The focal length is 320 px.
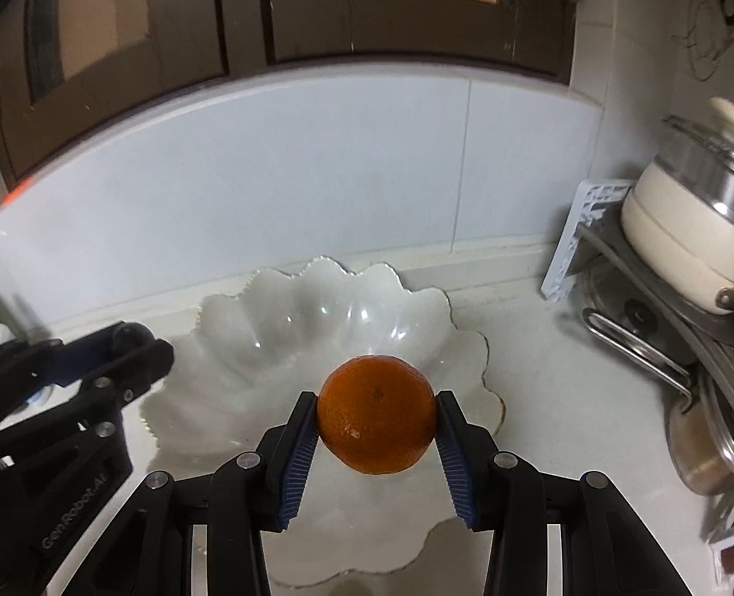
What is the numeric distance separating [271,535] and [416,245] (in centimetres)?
31.6

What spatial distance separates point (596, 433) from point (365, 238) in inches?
12.46

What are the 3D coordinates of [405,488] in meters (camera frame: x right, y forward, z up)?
(0.029, 0.212, -0.144)

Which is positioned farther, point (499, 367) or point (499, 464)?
point (499, 367)

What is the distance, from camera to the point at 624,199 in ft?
0.828

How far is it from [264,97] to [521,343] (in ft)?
1.155

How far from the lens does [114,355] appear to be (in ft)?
0.392

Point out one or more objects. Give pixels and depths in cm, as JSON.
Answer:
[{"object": "orange", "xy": [377, 412], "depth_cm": 9.8}]

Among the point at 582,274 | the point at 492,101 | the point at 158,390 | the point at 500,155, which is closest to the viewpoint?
the point at 158,390

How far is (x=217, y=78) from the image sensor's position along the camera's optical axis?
241mm

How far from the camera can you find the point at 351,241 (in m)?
0.335

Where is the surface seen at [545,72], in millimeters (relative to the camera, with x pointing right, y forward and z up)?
(216, 280, 285)

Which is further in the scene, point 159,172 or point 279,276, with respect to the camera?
point 279,276

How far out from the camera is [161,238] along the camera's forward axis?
278mm

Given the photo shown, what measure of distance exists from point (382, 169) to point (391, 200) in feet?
0.116

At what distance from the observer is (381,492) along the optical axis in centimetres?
21.7

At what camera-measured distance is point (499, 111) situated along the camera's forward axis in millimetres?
255

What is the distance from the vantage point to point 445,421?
95mm
